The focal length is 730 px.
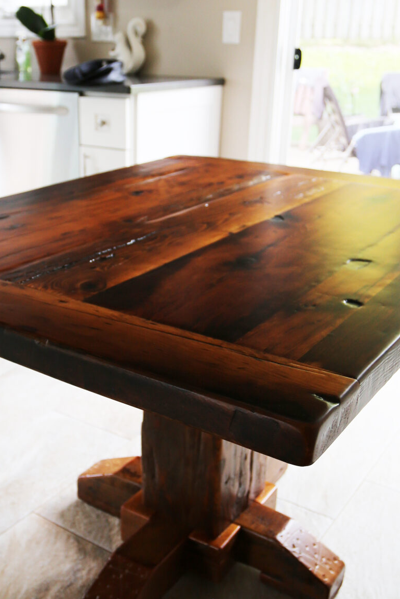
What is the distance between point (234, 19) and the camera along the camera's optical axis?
317cm

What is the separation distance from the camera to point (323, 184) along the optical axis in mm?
1810

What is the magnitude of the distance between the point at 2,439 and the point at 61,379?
133 centimetres

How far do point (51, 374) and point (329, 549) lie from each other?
3.16 feet

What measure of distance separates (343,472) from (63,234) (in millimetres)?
1118

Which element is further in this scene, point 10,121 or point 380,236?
point 10,121

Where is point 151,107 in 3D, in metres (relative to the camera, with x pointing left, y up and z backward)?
(0.19, 0.74, -2.88)

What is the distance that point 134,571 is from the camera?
4.67 ft

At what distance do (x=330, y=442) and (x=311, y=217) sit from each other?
820 mm

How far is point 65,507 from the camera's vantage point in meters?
1.78

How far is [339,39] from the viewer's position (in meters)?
3.13

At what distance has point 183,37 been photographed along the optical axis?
3331 millimetres

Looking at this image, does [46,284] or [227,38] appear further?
[227,38]

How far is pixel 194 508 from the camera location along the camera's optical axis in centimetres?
156

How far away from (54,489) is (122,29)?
2.41 m

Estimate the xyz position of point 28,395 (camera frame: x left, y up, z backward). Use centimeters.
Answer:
(56, -31, -233)

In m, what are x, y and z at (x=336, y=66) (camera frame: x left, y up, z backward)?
(-0.56, 0.97, -3.17)

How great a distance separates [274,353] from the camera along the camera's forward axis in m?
0.85

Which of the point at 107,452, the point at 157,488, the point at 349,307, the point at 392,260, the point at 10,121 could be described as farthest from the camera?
the point at 10,121

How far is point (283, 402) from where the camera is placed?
745mm

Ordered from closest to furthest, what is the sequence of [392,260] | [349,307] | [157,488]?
[349,307] → [392,260] → [157,488]

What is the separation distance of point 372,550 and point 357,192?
2.71 feet

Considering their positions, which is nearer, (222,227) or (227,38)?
(222,227)
